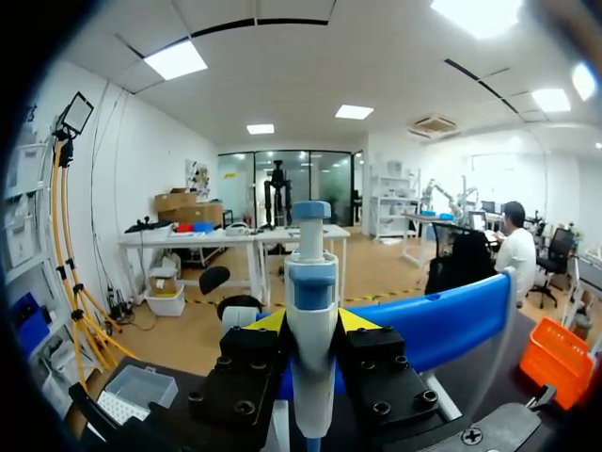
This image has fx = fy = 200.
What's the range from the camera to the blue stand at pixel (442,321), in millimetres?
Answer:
Looks like 124 mm.
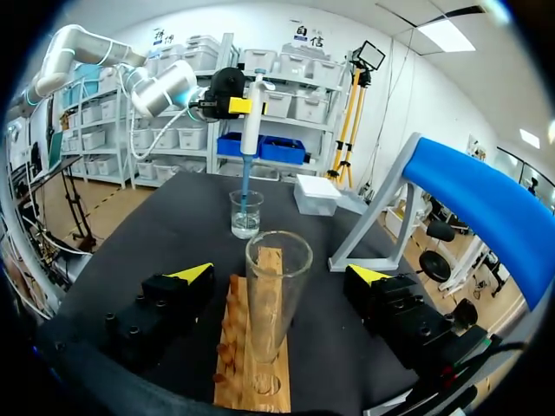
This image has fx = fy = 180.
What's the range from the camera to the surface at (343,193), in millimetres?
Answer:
Looks like 609 mm.
